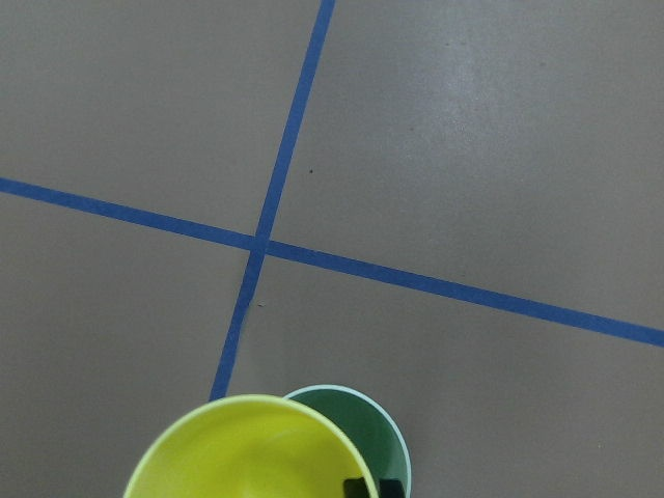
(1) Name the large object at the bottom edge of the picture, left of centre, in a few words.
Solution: A yellow cup
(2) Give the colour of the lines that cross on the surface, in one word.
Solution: Blue
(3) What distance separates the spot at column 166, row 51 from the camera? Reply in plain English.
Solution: From where the picture was taken, the spot at column 166, row 51 is about 346 millimeters away.
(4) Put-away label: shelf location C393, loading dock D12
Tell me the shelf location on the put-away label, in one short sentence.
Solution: The shelf location is C393.
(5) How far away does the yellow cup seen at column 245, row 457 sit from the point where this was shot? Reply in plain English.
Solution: The range from the camera to the yellow cup seen at column 245, row 457 is 207 millimeters.
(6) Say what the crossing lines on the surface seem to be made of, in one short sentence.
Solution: They seem to be made of strips of tape.
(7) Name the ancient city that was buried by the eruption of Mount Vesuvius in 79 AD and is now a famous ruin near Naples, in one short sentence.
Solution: The city was Pompeii.
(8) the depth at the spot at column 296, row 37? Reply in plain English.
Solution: The spot at column 296, row 37 has a depth from the camera of 342 millimeters.
